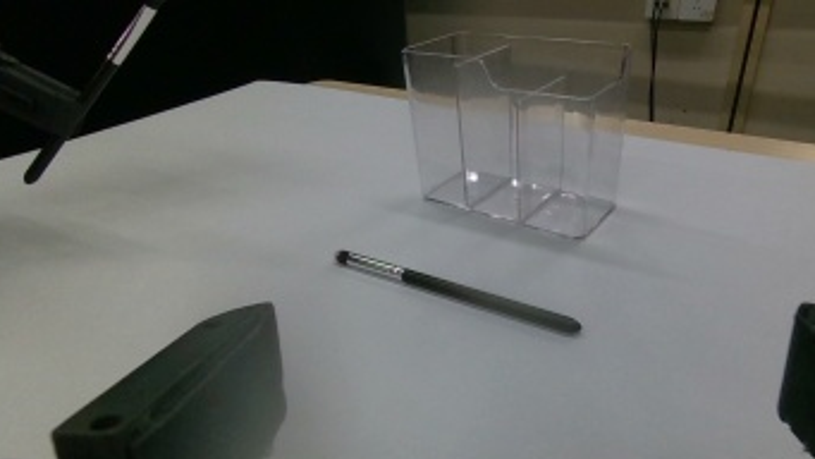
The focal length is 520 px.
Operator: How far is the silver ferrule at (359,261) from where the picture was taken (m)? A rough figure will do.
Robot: 0.30 meters or so.
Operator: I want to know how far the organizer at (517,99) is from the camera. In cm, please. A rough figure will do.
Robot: Roughly 28 centimeters.
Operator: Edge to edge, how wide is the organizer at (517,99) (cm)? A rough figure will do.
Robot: roughly 13 centimeters
